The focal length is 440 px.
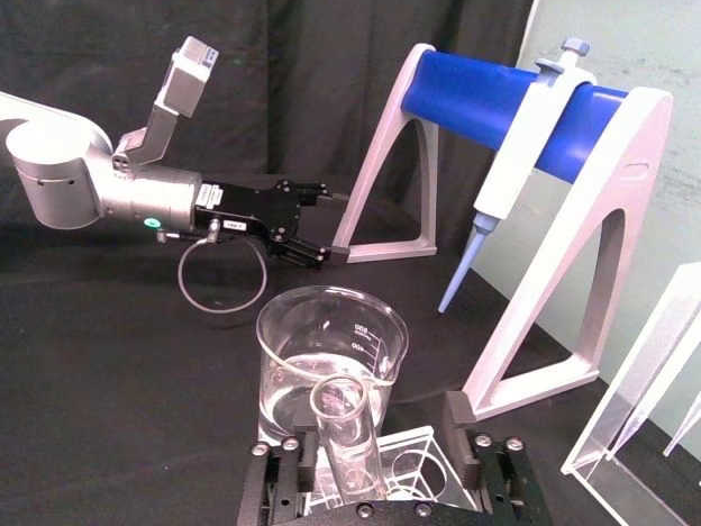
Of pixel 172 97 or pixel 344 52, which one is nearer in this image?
pixel 172 97

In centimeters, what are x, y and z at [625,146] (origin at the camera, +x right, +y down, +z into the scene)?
(18.0, -7.6, 28.8)

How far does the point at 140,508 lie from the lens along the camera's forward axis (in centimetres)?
28.3

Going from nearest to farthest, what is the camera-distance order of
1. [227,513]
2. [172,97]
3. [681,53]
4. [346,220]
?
[227,513], [172,97], [346,220], [681,53]

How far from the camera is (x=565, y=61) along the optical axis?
12.49 inches

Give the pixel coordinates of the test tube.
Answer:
(345,436)

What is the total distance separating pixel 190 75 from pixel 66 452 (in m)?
0.278

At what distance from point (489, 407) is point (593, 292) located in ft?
0.460

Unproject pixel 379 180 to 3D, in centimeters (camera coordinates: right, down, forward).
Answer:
(6.2, -17.9, 96.0)

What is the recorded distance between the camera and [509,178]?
34.0cm

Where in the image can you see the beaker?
[327,348]

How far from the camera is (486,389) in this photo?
1.210ft

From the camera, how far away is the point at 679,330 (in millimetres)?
282

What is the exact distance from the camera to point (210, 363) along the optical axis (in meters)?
0.402

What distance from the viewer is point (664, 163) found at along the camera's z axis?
2.165 feet

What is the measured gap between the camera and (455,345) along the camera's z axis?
0.484 m

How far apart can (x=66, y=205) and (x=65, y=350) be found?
0.128m

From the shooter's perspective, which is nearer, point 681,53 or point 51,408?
point 51,408

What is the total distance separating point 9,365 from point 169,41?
560mm
